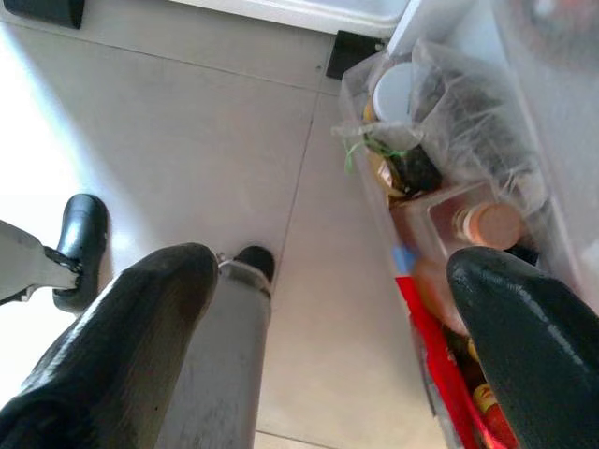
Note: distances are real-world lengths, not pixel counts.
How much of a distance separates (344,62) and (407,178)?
25.0 centimetres

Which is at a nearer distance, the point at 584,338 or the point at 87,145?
the point at 584,338

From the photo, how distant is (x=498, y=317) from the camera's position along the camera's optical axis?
80mm

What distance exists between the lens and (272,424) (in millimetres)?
636

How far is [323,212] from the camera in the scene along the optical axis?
0.629 meters

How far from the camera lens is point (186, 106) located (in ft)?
2.055

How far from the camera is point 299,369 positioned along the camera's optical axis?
633 mm

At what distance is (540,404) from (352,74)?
0.583 metres

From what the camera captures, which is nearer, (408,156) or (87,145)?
(408,156)

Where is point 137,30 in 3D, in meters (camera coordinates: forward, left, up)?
(0.626, 0.277, 0.319)

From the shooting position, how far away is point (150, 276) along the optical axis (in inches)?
2.90

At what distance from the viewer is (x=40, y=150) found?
2.078 ft

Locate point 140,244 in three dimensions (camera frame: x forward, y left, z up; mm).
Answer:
(630, 271, -40)

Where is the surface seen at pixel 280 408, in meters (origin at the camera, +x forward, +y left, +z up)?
(0.635, 0.037, -0.318)

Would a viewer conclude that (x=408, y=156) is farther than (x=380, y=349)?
No

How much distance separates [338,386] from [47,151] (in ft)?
2.076

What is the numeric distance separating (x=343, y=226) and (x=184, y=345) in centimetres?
55.1

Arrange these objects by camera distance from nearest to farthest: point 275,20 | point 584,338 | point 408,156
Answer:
point 584,338, point 408,156, point 275,20

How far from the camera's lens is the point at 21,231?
428 millimetres

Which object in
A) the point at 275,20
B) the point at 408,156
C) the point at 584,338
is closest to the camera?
the point at 584,338

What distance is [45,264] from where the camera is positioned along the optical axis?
47.9 cm

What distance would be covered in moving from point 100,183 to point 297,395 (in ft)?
1.593

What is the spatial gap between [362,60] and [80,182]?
0.506 meters
